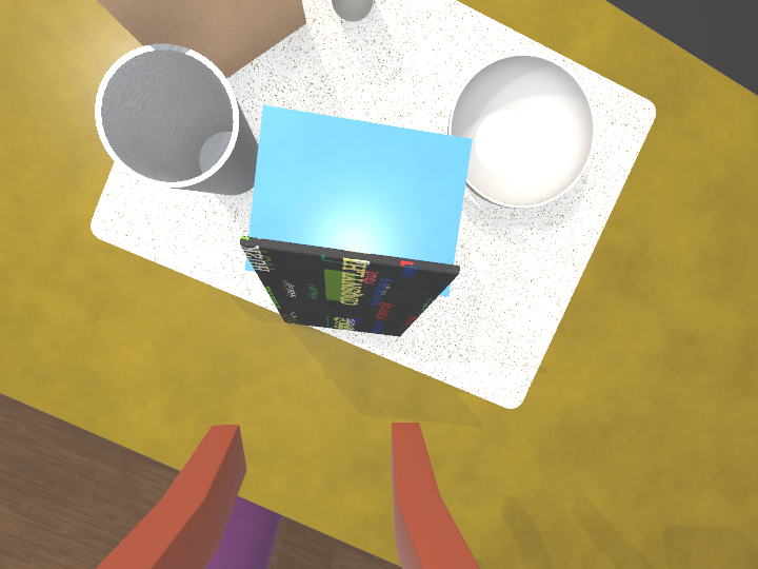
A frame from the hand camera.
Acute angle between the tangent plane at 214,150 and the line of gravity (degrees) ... 90 degrees
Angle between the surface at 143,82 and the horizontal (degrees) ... 84 degrees
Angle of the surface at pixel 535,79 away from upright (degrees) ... 43 degrees
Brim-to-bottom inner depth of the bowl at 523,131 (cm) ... 3 cm
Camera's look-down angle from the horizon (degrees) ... 84 degrees
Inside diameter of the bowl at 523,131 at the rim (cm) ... 11 cm
